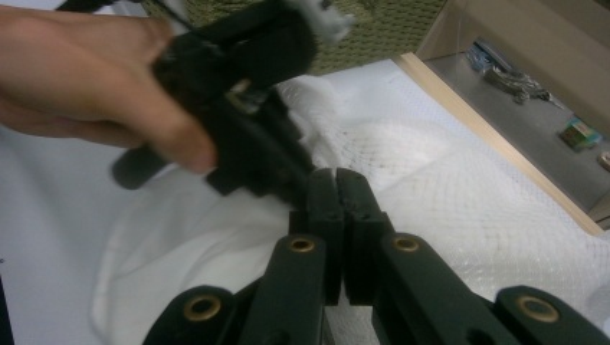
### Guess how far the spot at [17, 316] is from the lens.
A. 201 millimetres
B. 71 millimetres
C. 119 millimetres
A.

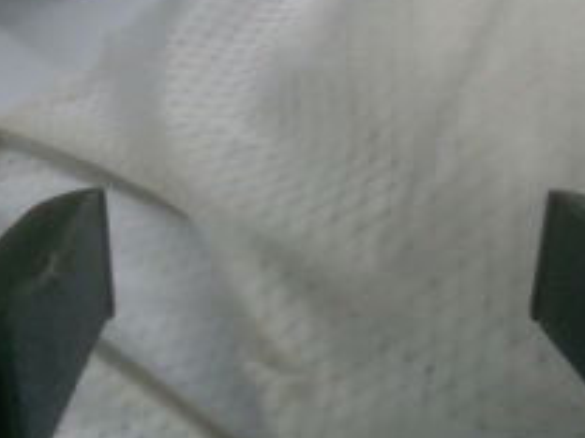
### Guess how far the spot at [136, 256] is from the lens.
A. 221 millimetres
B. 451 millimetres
A.

